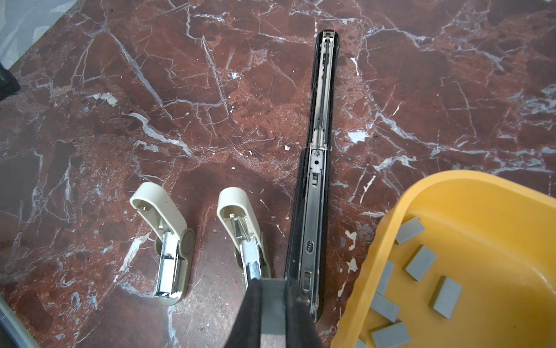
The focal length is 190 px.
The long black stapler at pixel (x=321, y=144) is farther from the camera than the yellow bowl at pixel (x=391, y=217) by 5.9 centimetres.
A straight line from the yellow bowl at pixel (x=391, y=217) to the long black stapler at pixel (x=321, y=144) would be 8.6 centimetres long.
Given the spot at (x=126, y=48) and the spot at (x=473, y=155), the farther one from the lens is the spot at (x=126, y=48).
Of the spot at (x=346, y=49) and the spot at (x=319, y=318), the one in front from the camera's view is the spot at (x=319, y=318).
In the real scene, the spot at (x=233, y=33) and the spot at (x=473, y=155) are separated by 32.4 centimetres, point to point.
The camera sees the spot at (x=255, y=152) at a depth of 22.5 centimetres.
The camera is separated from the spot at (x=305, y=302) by 7.6 centimetres.
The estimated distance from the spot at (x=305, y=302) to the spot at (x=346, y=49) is 27.7 centimetres.
